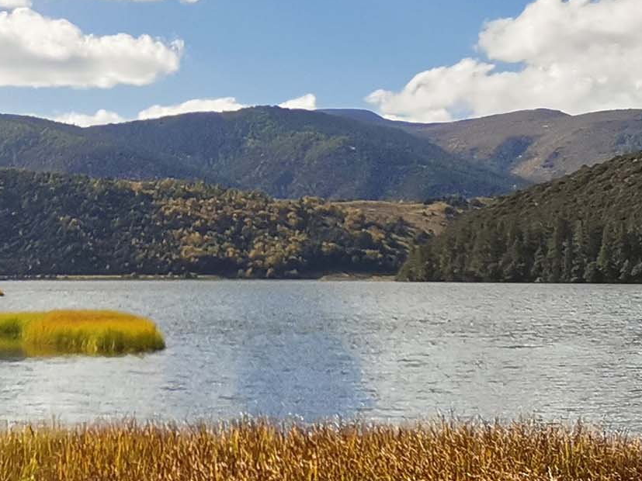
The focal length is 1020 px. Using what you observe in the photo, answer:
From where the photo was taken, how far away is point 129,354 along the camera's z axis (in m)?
46.6

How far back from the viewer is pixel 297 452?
14.1 meters

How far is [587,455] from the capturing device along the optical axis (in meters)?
14.9

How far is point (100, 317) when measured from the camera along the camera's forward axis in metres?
53.9

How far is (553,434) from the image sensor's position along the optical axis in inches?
634

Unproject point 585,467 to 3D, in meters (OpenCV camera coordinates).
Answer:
(3.62, 3.17, 14.51)

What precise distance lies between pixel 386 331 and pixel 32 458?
53.4 m

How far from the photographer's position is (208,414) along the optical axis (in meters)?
27.2

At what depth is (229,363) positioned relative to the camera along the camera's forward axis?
142 feet

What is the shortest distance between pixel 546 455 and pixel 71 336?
37.0m

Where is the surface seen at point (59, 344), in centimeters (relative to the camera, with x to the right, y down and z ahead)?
(-1263, 502, 4804)

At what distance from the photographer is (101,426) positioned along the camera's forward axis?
17.0 m

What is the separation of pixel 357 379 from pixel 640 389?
32.0 ft

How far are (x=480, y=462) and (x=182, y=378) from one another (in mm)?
24286

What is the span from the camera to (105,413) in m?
27.1

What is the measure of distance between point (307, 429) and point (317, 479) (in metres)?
7.39

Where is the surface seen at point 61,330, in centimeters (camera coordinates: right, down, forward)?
(-1260, 442, 4840)
